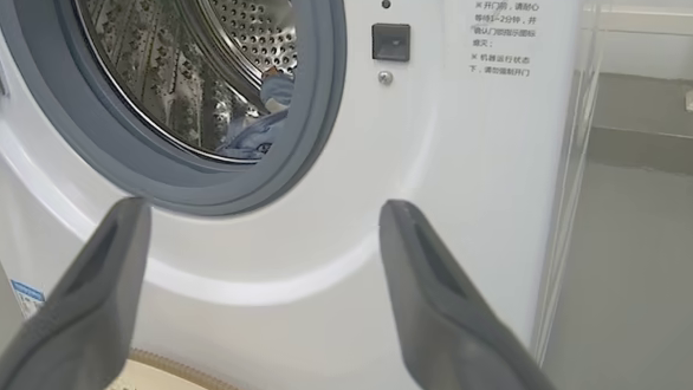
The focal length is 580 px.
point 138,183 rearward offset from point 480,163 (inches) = 6.2
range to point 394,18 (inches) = 13.2
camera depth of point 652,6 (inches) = 46.2
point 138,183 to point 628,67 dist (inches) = 42.3
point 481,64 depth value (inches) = 12.2
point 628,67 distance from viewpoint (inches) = 48.9
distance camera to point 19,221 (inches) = 22.9
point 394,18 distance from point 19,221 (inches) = 18.6
